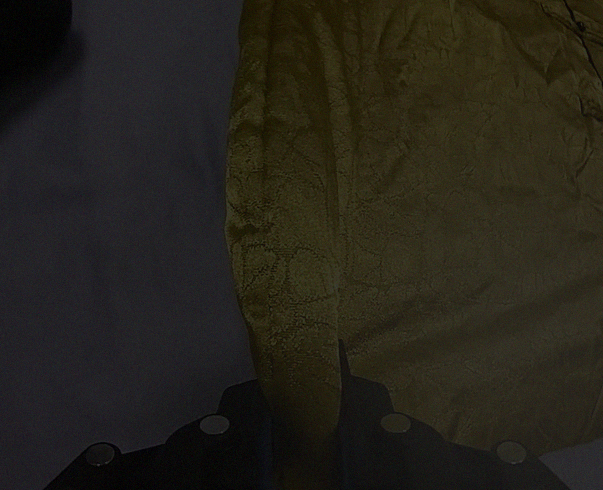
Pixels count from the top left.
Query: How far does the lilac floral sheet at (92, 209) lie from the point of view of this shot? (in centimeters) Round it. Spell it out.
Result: sixteen centimetres
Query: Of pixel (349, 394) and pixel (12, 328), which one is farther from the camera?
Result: pixel (12, 328)
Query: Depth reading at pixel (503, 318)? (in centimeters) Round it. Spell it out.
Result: fourteen centimetres
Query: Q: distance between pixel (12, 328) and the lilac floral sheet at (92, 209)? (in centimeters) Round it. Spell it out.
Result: eight centimetres
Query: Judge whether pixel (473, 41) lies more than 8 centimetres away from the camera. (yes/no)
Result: yes
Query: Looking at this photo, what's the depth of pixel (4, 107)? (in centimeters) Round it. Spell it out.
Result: seventeen centimetres
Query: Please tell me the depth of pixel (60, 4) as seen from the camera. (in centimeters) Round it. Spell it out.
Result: fifteen centimetres
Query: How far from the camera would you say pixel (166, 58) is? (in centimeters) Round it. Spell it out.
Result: eighteen centimetres
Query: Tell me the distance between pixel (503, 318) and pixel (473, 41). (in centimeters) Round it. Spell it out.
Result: fifteen centimetres
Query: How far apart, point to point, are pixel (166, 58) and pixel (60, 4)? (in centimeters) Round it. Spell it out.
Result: eight centimetres
